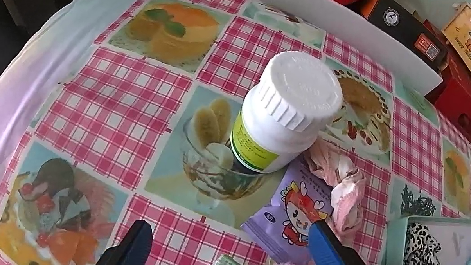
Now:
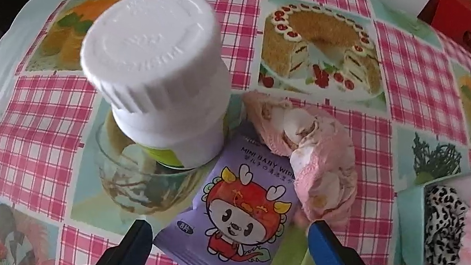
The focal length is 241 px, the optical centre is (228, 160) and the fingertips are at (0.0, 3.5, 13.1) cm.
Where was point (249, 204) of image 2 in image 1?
[306, 209]
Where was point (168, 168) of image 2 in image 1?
[245, 168]
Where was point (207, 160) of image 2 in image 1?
[274, 170]
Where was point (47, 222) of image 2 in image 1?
[115, 188]
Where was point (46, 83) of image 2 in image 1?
[133, 64]
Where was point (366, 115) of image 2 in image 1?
[376, 164]
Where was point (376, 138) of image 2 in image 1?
[379, 182]
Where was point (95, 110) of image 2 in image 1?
[184, 105]
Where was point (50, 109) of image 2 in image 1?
[136, 88]
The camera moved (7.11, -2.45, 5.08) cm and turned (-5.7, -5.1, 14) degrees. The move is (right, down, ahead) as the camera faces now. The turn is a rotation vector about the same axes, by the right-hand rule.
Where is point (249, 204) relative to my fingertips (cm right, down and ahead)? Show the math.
Match in image 1: (306, 209)
Lens distortion: small
With the camera's turn undone = (306, 209) rotated by (5.7, 5.1, -14) degrees = (336, 163)
Shift in x = 336 - 249 = 87 px
Pixels from centre = 336 - 228 = 108 px
Depth = (focal length * move right - pixels from centre * move ahead) / shift = (241 * 7.11 - 108 * 5.08) / 87 = (1713.51 - 548.64) / 87 = 1164.87 / 87 = 13.4 cm
Right of the camera = (x - centre x) * depth / focal length = (249 - 228) * 13.4 / 241 = 1.2 cm
Down from the camera = (y - centre y) * depth / focal length = (204 - 160) * 13.4 / 241 = 2.4 cm
Offset = (right, down, depth) - fingertips = (1.2, 2.4, 13.4) - (0.0, 3.5, 13.1) = (1.2, -1.1, 0.3) cm
Would closing now pinch that exact spot? yes
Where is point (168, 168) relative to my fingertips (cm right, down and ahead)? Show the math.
Match in image 1: (245, 168)
Lens distortion: small
With the camera's turn undone = (245, 168) rotated by (5.7, 5.1, -14) degrees = (265, 137)
Shift in x = 265 - 168 = 97 px
Pixels from centre = 265 - 228 = 37 px
Depth = (focal length * move right - pixels from centre * move ahead) / shift = (241 * 7.11 - 37 * 5.08) / 97 = (1713.51 - 187.96) / 97 = 1525.55 / 97 = 15.7 cm
Right of the camera = (x - centre x) * depth / focal length = (168 - 228) * 15.7 / 241 = -3.9 cm
Down from the camera = (y - centre y) * depth / focal length = (168 - 160) * 15.7 / 241 = 0.5 cm
Offset = (right, down, depth) - fingertips = (-3.9, 0.5, 15.7) - (0.0, 3.5, 13.1) = (-3.9, -3.0, 2.6) cm
Would closing now pinch that exact spot? no
